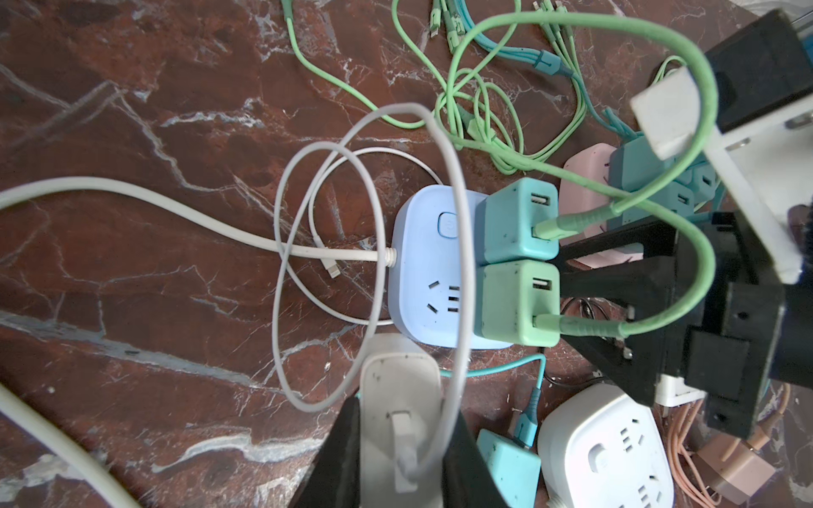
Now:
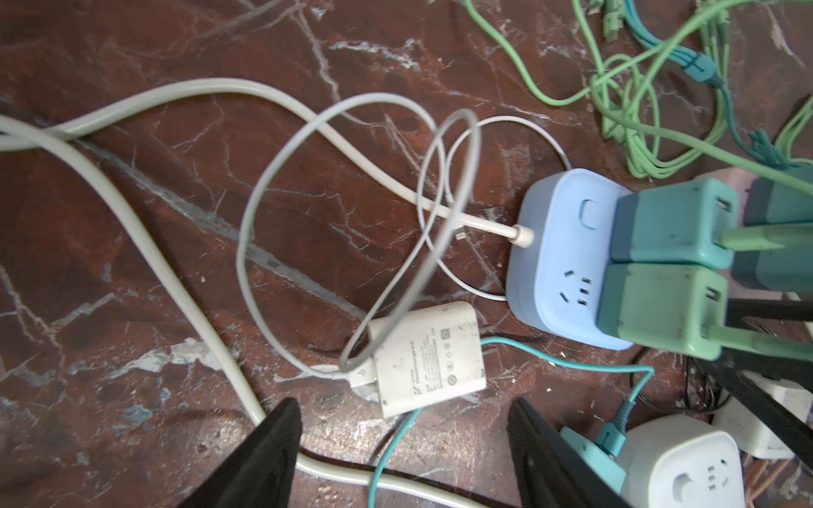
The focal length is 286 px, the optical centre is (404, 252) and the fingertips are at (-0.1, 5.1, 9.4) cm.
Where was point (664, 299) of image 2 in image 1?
[505, 296]
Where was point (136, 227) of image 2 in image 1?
out of view
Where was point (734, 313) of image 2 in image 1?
[577, 293]
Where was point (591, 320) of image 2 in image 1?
[468, 324]
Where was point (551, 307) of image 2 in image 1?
[418, 321]
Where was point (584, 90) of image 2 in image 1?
[437, 108]
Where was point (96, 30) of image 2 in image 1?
out of view
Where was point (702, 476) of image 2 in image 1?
[616, 441]
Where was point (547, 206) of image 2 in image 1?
[403, 227]
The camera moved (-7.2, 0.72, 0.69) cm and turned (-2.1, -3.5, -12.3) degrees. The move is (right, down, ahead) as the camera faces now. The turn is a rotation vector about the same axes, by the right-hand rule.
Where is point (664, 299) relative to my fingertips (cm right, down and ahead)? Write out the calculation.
Match in image 1: (505, 296)
Lens distortion: small
Without the rotation = (505, 296) rotated by (2.1, 3.5, 12.3) degrees = (513, 309)
Shift in x = 513 - 664 = -151 px
Pixels from centre = 513 - 404 = 109 px
Depth = (focal length * move right - pixels from centre * move ahead) / shift = (286 * (-7.2) - 109 * 0.69) / (-151) = (-2059.2 - 75.21) / (-151) = -2134.41 / (-151) = 14.1 cm
Right of the camera: about 12.9 cm
Down from the camera: about 2.2 cm
Offset = (right, down, depth) - fingertips = (12.9, 2.2, 14.1) - (-0.1, 5.1, 9.4) = (13.0, -2.9, 4.7) cm
Would the fingertips close on that exact spot? no
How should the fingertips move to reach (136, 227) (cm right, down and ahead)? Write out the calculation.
Match in image 1: out of view, so can't triangulate
Depth by eye: about 13.3 cm
Right of the camera: about -12.6 cm
Down from the camera: about -1.1 cm
Offset = (right, down, depth) - fingertips = (-12.6, -1.1, 13.3) - (-0.1, 5.1, 9.4) = (-12.5, -6.2, 3.9) cm
Would the fingertips close on that exact spot? no
